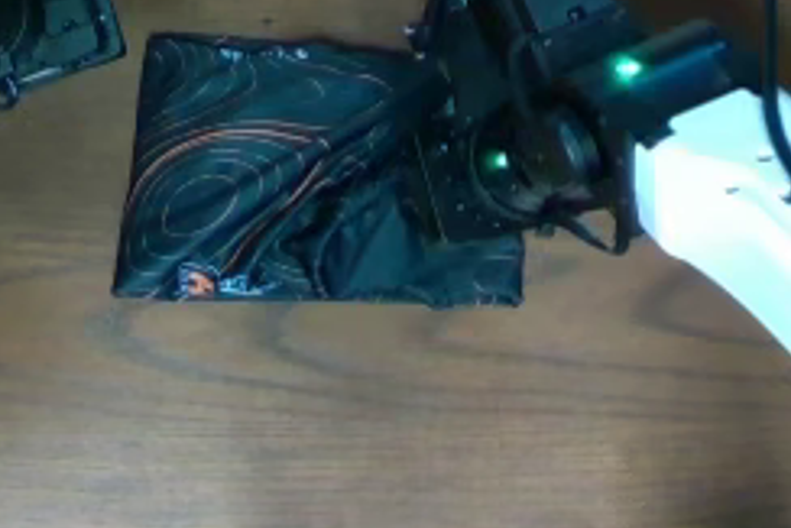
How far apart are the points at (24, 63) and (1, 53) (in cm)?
3.5
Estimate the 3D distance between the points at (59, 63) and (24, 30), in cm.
3.6
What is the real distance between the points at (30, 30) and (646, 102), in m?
0.288
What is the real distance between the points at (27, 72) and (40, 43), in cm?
1.6
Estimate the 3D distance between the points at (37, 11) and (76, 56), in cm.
3.1
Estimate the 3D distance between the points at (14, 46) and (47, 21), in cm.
3.7
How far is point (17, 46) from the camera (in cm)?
70.7
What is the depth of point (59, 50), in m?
0.735
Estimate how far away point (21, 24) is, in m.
0.697
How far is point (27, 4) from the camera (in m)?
0.705
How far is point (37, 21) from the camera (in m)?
0.720
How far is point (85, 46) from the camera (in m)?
0.733
